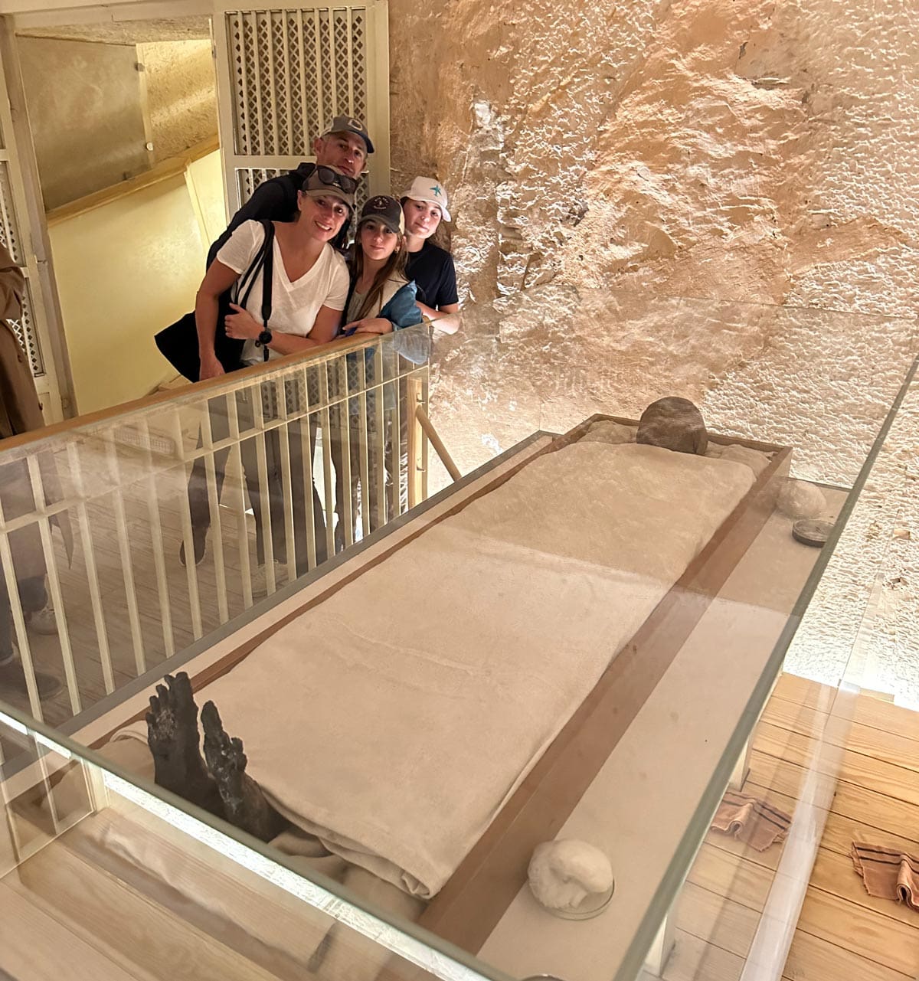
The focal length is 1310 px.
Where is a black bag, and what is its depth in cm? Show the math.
Position in the image: (224, 345)
Endpoints: (177, 369), (273, 226)
Size in the image = √((273 - 177)² + (369 - 226)²) = 172 px
Actual size ≈ 56.8 cm
Distance = focal length · actual size / size in the image = 1310 · 56.8 / 172 = 432.6 cm
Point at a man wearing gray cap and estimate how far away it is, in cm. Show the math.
Position in the image: (286, 187)
Endpoints: (207, 257), (366, 133)
Size in the image = √((366 - 207)² + (257 - 133)²) = 202 px
Actual size ≈ 66.7 cm
Distance = focal length · actual size / size in the image = 1310 · 66.7 / 202 = 432.6 cm
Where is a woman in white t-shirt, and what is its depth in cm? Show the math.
Position in the image: (283, 335)
Endpoints: (266, 590), (318, 167)
Size in the image = √((318 - 266)² + (590 - 167)²) = 426 px
Actual size ≈ 131.6 cm
Distance = focal length · actual size / size in the image = 1310 · 131.6 / 426 = 404.7 cm
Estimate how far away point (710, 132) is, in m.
4.294
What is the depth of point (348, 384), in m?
3.501
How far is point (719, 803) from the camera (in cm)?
229.6
